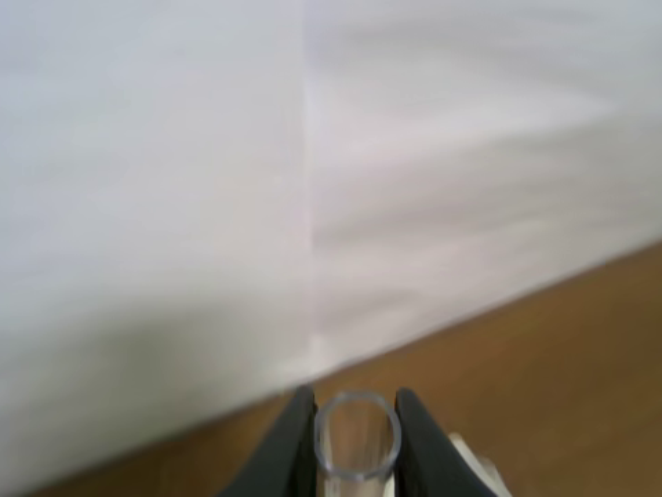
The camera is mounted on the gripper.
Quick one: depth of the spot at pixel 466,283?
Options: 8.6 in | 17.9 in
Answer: 17.9 in
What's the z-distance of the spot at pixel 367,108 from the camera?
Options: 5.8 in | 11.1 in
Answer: 11.1 in
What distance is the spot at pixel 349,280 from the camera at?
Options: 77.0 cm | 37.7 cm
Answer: 37.7 cm
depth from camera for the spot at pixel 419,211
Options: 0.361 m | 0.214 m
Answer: 0.361 m
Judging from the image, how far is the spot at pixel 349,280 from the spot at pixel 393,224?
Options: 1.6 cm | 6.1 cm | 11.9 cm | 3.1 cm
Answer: 6.1 cm
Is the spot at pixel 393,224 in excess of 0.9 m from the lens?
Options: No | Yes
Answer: No
